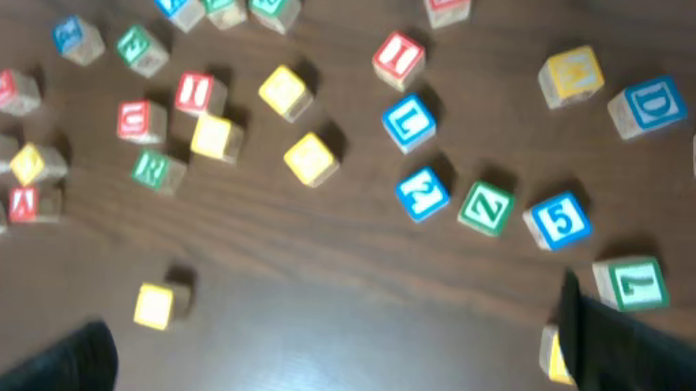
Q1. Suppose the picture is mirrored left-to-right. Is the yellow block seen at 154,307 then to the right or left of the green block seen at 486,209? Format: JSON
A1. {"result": "right"}

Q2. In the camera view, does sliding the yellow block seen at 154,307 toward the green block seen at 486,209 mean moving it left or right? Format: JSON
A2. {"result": "right"}

